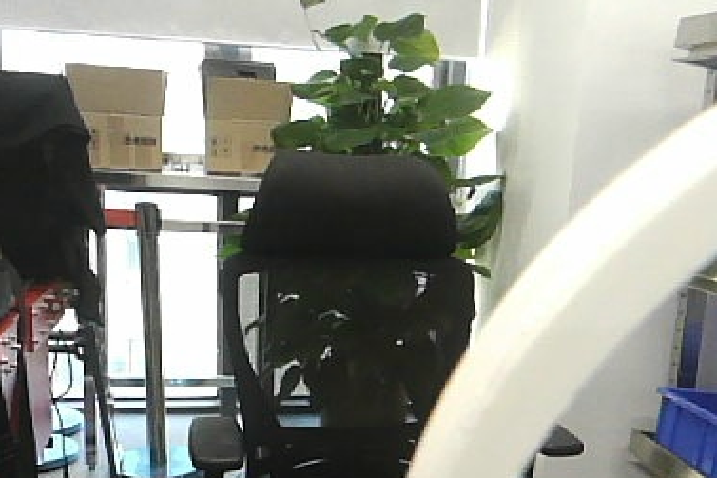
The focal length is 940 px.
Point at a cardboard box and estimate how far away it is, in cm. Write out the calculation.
Pixel: (120, 101)
Opposite edges: (111, 168), (115, 67)
Size in the image = sqrt((115 - 111)^2 + (168 - 67)^2) = 101 px
Actual size: about 27.3 cm
Distance = focal length * actual size / size in the image = 940 * 27.3 / 101 = 254.1 cm
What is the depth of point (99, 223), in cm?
195.8
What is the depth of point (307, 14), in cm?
310.9
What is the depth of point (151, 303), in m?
2.694
